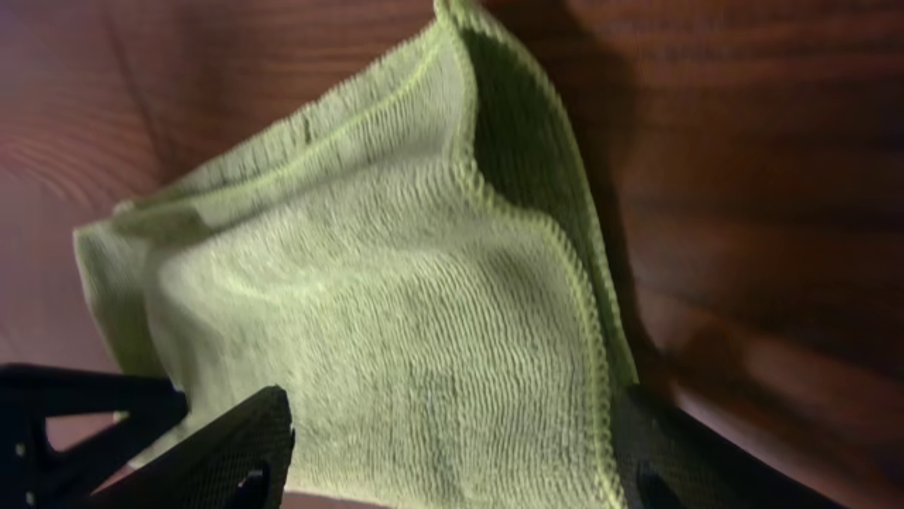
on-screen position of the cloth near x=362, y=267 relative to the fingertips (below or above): Above.
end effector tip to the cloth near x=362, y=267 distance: 7cm.
